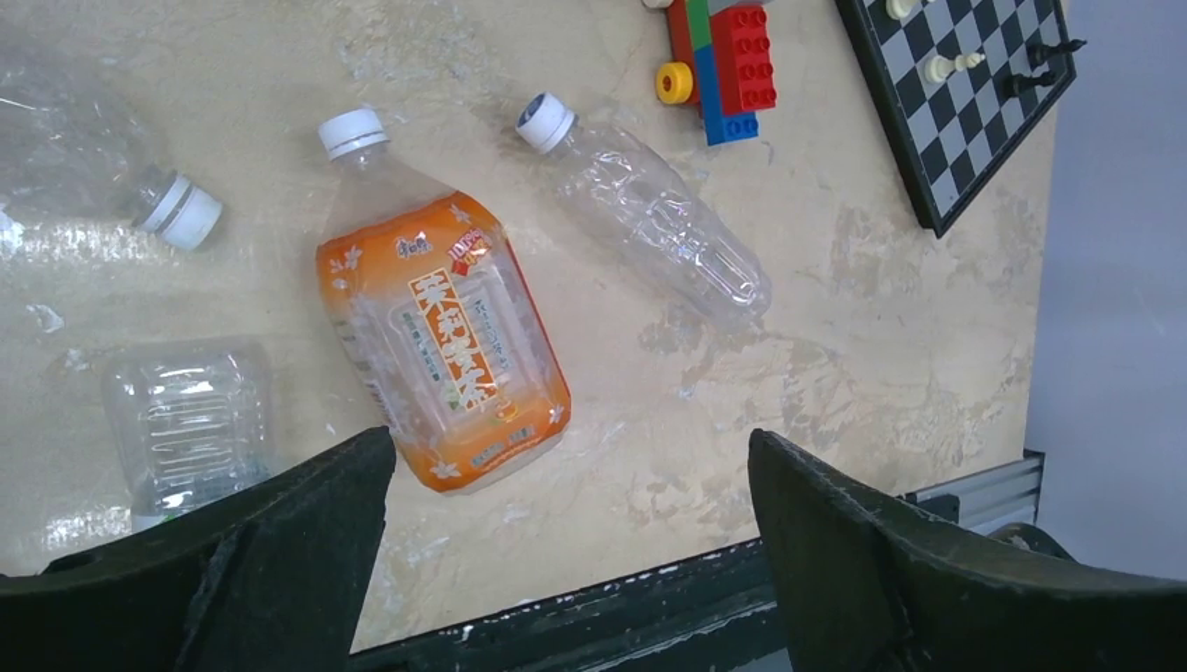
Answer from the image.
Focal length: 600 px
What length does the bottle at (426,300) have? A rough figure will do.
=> Around 197 mm.
